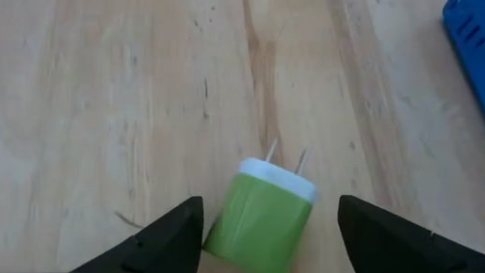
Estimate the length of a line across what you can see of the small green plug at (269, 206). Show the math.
Real span ≈ 3.3 cm
Edge pixels: (241, 267), (287, 170)
Span in the image = sqrt((287 - 241)^2 + (267 - 170)^2) = 107 px
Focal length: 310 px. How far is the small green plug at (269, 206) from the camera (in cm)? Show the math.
Depth = focal length * real span / span in the image = 310 * 3.3 / 107 = 9.6 cm
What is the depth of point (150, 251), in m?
0.07
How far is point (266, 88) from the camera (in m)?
0.14
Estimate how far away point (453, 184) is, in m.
0.14
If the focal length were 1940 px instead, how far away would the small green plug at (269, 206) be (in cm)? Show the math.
Depth = focal length * real span / span in the image = 1940 * 3.3 / 107 = 59.8 cm
